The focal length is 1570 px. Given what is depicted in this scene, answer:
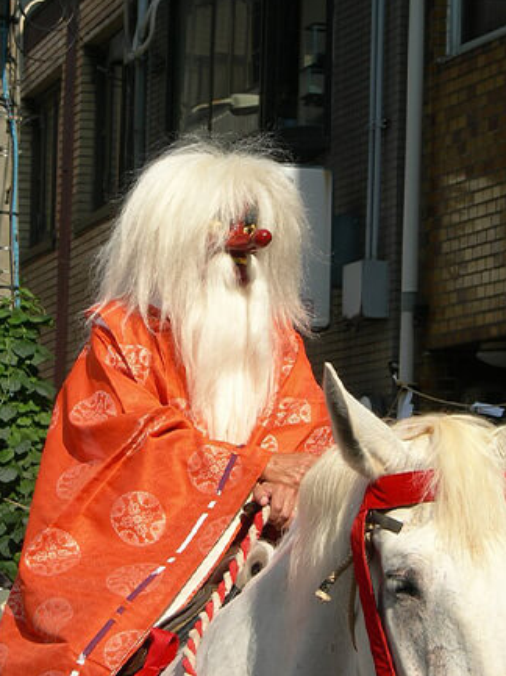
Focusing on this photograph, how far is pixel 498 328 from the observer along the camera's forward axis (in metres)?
9.97

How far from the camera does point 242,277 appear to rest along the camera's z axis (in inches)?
175

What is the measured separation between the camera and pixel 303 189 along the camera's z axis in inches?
451

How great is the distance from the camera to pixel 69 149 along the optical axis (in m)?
18.7

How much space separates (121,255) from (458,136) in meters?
6.62

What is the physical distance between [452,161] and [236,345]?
6.71 meters

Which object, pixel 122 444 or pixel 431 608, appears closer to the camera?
pixel 431 608

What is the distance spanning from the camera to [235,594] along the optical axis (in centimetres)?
394

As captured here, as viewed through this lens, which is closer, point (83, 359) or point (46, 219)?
point (83, 359)

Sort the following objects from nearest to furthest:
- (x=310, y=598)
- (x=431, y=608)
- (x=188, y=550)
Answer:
(x=431, y=608)
(x=310, y=598)
(x=188, y=550)

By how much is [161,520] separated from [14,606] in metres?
0.44

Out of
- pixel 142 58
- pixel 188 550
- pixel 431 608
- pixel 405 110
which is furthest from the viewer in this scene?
pixel 142 58

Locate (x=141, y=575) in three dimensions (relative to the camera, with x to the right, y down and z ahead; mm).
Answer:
(-278, 591, 3911)

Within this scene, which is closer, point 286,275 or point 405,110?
point 286,275

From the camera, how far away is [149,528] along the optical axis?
157 inches

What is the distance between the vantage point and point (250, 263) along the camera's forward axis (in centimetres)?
442

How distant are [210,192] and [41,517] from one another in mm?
1016

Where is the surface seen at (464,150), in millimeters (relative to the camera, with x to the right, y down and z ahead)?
(1430, -1266, 10638)

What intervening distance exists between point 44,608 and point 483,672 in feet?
4.80

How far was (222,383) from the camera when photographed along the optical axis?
4312mm

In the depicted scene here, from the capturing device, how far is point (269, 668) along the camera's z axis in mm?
3493

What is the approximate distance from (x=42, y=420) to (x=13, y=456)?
0.37m

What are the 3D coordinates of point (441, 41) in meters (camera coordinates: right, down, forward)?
(1.33, -2.09, 11.10)
